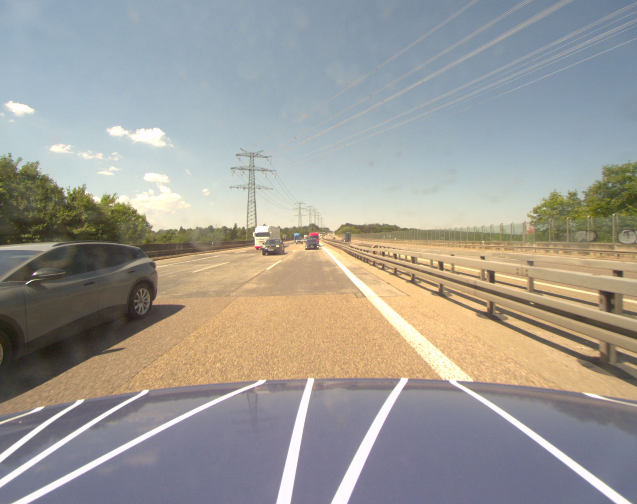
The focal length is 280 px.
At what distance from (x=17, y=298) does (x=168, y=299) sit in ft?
16.3

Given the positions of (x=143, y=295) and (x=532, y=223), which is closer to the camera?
(x=143, y=295)

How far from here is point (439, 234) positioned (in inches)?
2197

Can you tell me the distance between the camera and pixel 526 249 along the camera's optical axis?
31760mm

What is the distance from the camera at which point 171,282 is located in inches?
443

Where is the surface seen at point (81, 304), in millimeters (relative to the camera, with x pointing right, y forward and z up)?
(-3570, 4080, -786)

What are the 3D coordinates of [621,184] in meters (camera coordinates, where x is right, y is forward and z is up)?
(27.33, 25.54, 6.19)

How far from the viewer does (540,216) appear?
3407 centimetres

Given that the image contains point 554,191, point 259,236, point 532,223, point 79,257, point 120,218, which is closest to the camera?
point 79,257

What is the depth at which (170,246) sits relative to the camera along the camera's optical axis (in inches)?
1172

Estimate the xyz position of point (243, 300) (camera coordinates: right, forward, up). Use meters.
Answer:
(-2.09, 7.63, -1.34)

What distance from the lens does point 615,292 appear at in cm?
519

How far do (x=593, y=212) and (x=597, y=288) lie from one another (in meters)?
34.0

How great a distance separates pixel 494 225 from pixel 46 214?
48688 mm

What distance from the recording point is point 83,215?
2212 centimetres

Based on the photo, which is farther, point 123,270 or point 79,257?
point 123,270

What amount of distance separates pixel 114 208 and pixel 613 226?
154 ft

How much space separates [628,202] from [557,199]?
26.1 ft

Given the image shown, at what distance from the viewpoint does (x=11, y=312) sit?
10.3 feet

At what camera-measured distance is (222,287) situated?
9911mm

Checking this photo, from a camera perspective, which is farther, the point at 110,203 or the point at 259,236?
the point at 259,236

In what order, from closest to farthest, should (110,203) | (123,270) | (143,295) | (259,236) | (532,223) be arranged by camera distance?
(123,270) < (143,295) < (110,203) < (532,223) < (259,236)

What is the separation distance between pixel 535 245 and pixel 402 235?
47.6 metres
